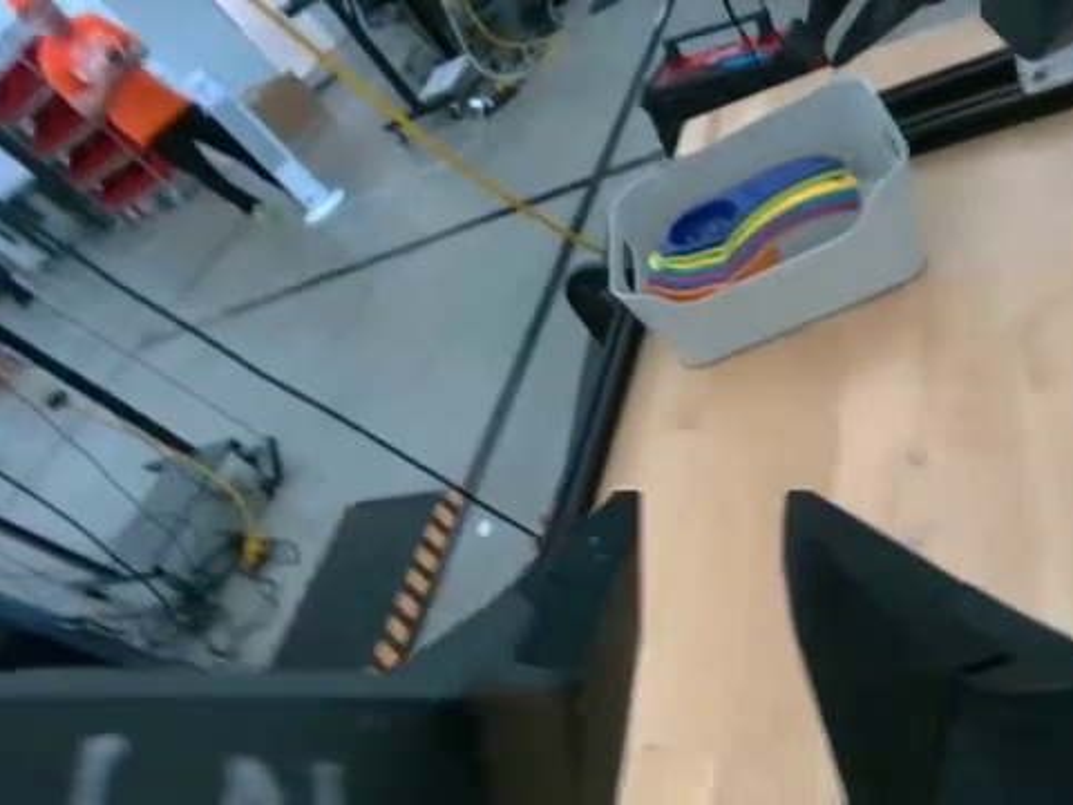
With columns numbered from the right edge, is the column shift that would bring the measuring cups to the centre positive or negative?
positive
Where, left or right, would the basket at (765, 278) be in a top-bottom flipped copy of the picture?
right
